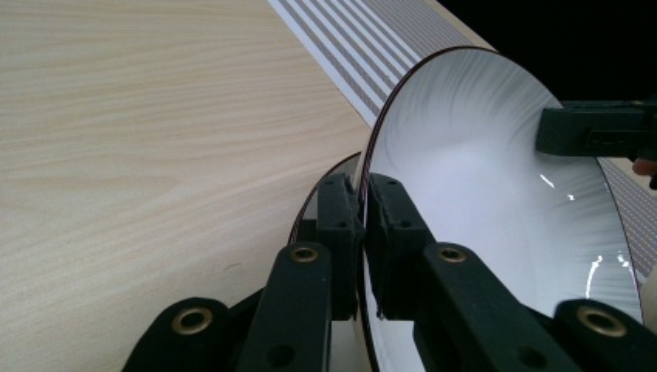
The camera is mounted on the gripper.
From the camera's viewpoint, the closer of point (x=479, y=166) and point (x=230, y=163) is point (x=479, y=166).
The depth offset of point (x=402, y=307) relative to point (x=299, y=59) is -0.227 m.
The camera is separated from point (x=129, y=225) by 0.164 m.
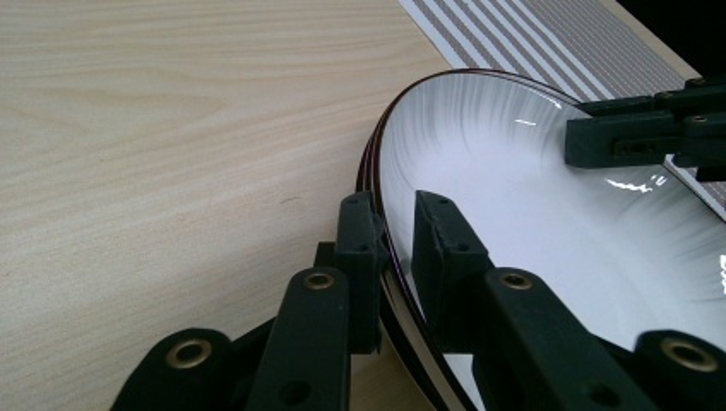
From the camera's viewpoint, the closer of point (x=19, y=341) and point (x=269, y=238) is point (x=19, y=341).
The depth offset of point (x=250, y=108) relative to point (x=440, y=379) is 0.102 m.
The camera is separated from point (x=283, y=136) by 0.176 m.
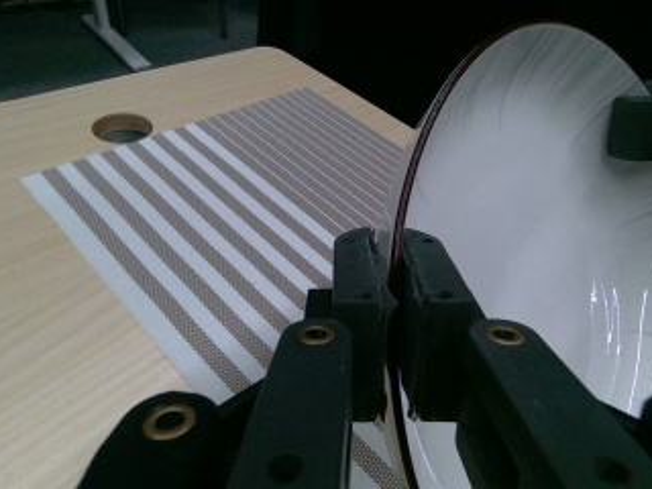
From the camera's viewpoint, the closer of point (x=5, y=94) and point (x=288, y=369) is point (x=288, y=369).
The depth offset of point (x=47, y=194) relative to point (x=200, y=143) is -0.073 m.
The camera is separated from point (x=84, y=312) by 0.266 m.
